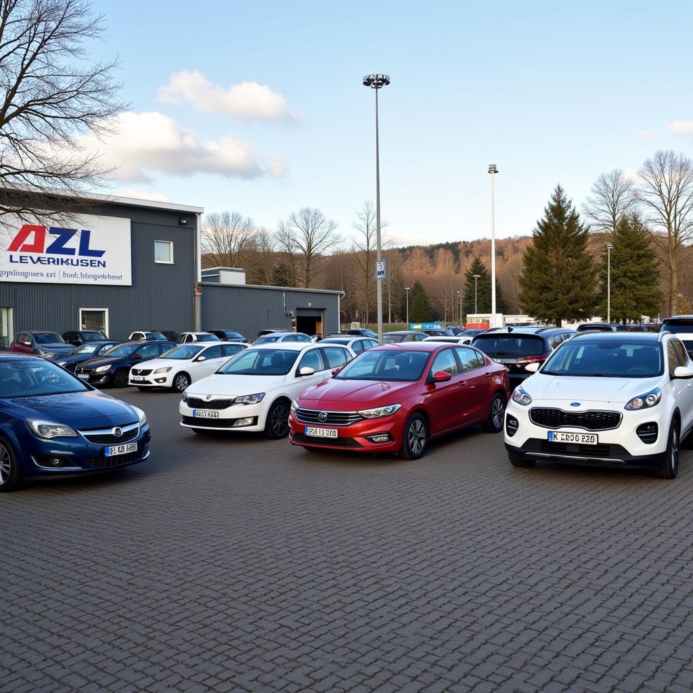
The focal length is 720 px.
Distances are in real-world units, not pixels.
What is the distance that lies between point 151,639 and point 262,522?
253cm

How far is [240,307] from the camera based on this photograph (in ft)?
142

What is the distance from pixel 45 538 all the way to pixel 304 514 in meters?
2.32

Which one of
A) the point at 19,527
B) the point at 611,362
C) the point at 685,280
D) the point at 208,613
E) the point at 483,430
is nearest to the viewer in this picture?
the point at 208,613

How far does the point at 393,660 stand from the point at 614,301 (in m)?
70.5

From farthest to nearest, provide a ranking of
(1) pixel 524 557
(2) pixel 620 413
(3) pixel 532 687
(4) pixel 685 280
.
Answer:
(4) pixel 685 280 > (2) pixel 620 413 > (1) pixel 524 557 > (3) pixel 532 687

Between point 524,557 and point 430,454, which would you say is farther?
point 430,454

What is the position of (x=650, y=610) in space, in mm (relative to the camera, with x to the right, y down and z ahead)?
(1918, 1666, 4551)

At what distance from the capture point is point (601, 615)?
4.47 metres

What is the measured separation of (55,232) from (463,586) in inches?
1262

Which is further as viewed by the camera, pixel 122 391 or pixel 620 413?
pixel 122 391

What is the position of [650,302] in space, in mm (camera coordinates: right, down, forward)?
(29212, -4266, 69312)

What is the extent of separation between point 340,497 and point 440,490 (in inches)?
45.6

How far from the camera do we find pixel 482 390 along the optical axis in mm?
11820

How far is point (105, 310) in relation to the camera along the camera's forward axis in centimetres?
3566

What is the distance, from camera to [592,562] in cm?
546

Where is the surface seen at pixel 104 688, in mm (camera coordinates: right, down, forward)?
(-1219, 1724, 3629)

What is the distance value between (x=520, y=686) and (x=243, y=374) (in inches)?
363

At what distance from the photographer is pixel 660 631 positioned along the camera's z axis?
4238 millimetres

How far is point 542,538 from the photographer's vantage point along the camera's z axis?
6098mm

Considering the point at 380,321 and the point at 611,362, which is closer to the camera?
the point at 611,362

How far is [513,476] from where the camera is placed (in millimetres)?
8695

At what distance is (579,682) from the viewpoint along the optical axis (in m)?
3.63
